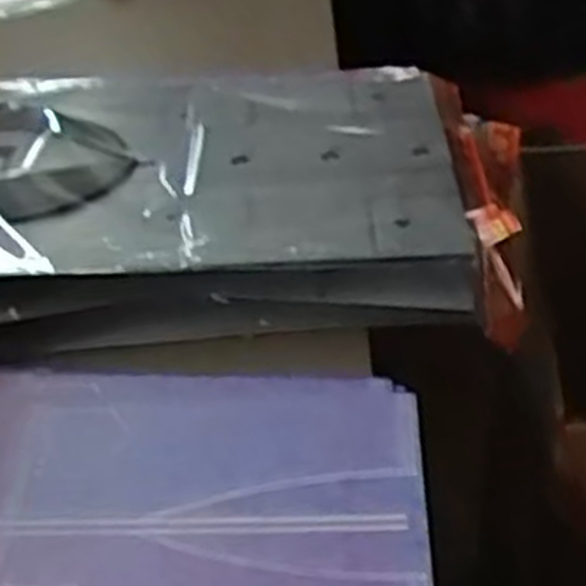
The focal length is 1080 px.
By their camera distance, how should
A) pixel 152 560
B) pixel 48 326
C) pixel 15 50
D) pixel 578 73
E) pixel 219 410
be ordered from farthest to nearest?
pixel 578 73 > pixel 15 50 > pixel 48 326 > pixel 219 410 > pixel 152 560

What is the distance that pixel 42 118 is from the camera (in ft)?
2.86

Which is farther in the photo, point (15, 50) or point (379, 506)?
point (15, 50)

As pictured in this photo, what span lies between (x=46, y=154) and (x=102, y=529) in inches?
14.82

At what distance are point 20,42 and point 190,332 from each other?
0.79m

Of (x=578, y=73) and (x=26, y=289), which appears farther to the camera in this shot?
(x=578, y=73)

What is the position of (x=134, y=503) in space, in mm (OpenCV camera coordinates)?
(-93, 124, 638)

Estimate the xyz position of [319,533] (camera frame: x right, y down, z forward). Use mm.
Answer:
(15, 136, 612)

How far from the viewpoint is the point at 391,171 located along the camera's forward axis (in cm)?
81.9

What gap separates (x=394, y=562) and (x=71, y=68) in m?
1.06

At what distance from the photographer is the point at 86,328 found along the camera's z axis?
0.76 metres

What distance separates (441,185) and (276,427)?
237 mm

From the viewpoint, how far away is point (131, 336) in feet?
2.50

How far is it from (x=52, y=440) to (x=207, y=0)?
2.911ft

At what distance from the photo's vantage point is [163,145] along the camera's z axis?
874 mm

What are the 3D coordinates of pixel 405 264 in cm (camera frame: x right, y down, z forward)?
(7.5, -1.9, 71.9)

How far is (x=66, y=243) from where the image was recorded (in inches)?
29.66

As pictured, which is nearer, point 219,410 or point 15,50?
point 219,410

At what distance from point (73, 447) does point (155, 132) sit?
1.005 feet

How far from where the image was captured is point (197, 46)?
152.0 centimetres

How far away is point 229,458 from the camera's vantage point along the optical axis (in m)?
0.66

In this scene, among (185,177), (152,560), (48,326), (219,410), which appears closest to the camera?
(152,560)

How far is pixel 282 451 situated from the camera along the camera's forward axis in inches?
25.92
